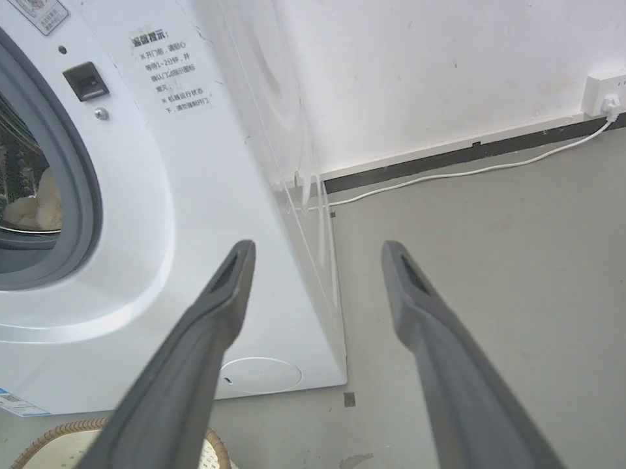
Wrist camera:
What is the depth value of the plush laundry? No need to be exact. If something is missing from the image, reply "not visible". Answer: Close to 45 centimetres.
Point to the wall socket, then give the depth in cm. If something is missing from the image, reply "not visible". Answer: <610, 88>, 68 centimetres
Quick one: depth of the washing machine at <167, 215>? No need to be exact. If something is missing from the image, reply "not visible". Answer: I'd say 27 centimetres.
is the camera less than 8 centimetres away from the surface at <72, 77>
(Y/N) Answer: N
